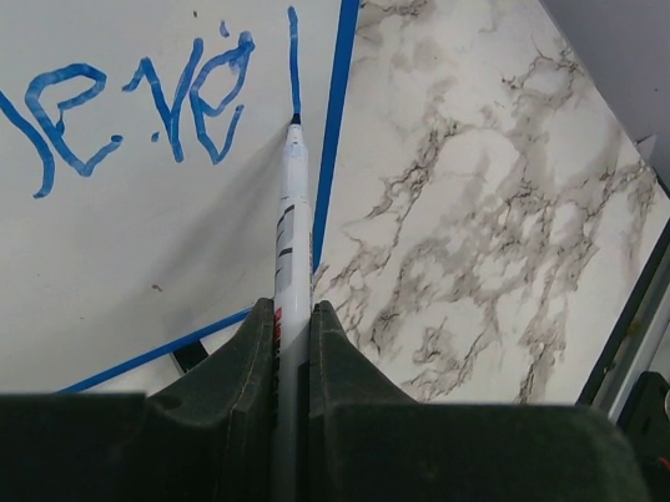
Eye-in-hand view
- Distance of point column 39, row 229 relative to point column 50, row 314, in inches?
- about 1.4 in
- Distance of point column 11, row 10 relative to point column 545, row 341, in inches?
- about 13.8 in
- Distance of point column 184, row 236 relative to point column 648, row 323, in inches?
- about 16.0 in
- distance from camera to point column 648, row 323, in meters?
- about 0.412 m
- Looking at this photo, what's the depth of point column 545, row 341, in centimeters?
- about 34.8 cm
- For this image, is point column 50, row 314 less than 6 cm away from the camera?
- no
